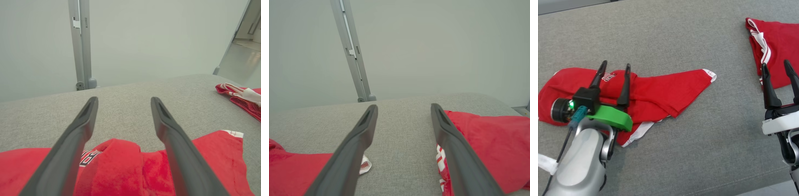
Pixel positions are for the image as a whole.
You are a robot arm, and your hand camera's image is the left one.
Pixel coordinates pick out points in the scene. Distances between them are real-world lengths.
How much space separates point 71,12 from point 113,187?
0.544m

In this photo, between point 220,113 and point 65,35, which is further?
point 65,35

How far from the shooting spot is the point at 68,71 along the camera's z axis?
0.549 m

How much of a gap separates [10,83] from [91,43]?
355mm

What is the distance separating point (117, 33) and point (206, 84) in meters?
0.404

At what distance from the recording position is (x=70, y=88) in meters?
0.593

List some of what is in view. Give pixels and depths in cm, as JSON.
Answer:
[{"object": "red garment", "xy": [120, 169], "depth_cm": 11.2}, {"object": "grey metal post", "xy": [78, 43], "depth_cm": 51.4}]

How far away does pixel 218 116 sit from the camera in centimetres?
28.5

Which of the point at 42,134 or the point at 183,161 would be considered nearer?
the point at 183,161

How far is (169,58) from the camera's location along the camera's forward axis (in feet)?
2.578

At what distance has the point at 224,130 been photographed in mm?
230

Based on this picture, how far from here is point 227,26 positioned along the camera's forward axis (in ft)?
2.800

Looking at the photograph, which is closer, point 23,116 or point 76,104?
point 23,116

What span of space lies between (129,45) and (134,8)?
0.151 m

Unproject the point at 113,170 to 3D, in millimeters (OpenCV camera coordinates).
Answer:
(-14, 60, 110)

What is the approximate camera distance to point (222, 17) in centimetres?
78.6

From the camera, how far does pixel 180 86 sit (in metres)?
0.390

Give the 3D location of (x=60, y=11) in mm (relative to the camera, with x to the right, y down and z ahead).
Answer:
(-240, -299, 425)
